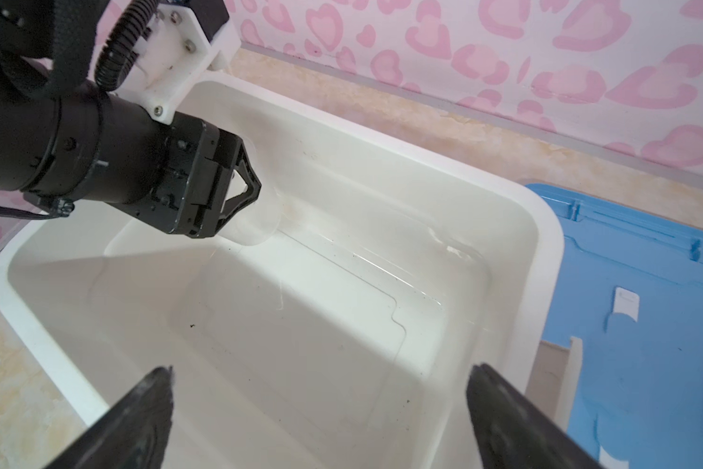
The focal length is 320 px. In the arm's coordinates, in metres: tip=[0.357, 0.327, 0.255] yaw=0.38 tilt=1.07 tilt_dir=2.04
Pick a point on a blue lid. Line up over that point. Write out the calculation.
Blue lid: pixel (676, 389)
Spot straight below the gripper: (356, 415)
Gap right in the image ≈ 0.272 m
Gap up in the image ≈ 0.015 m
Image right, in the arm's axes = (cos(yaw), sin(yaw)) = (cos(0.38), sin(0.38)) = (0.929, 0.371)
Image up, in the arm's axes = (-sin(yaw), cos(yaw)) = (-0.371, 0.929)
Move = gap right × image right + gap up × image up = 0.272 × (0.929, 0.371) + 0.015 × (-0.371, 0.929) = (0.247, 0.115) m
New position = tip + move = (0.357, 0.327) + (0.247, 0.115) = (0.604, 0.442) m
Distance to move = √(0.247² + 0.115²) = 0.272 m
Lined up to begin with (within 0.02 m)? 0.272 ≥ 0.02, so no
